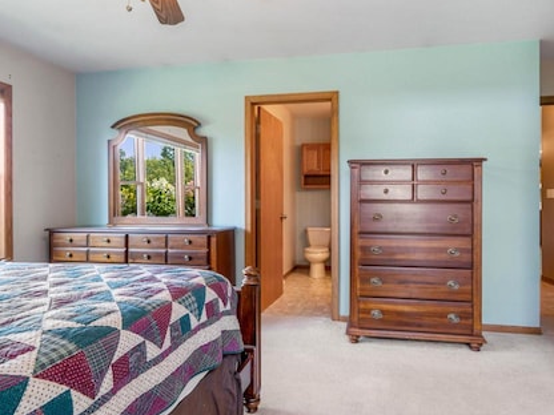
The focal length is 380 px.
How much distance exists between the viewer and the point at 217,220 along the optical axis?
3706 millimetres

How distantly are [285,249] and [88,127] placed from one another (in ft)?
9.28

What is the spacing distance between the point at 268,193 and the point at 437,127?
1.76 m

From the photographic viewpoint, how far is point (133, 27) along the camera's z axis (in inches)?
116

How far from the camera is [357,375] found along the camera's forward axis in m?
2.30

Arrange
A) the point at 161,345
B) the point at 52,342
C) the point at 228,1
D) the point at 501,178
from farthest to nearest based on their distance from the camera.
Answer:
the point at 501,178, the point at 228,1, the point at 161,345, the point at 52,342

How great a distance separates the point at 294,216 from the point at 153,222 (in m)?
2.70

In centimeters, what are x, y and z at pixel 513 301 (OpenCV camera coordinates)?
(195, 77, 298)

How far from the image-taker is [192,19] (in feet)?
9.05

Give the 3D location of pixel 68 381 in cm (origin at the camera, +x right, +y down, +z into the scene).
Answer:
(-45, 38, 88)

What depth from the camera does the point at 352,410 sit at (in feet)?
6.31

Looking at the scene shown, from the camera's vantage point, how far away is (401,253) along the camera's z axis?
268 centimetres

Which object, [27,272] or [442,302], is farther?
[442,302]

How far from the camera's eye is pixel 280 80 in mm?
3504

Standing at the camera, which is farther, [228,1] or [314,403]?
[228,1]

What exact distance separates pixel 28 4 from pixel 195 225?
2.00m

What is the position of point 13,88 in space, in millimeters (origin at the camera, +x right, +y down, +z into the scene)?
(-2158, -986, 3376)

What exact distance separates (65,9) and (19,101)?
44.4 inches

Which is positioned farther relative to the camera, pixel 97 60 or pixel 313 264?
pixel 313 264

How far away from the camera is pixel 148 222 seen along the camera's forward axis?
3.76 metres

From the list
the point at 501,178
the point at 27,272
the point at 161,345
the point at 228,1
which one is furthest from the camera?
the point at 501,178

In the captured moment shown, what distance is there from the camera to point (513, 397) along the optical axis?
1.98 metres

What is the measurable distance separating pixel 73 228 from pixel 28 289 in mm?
2371
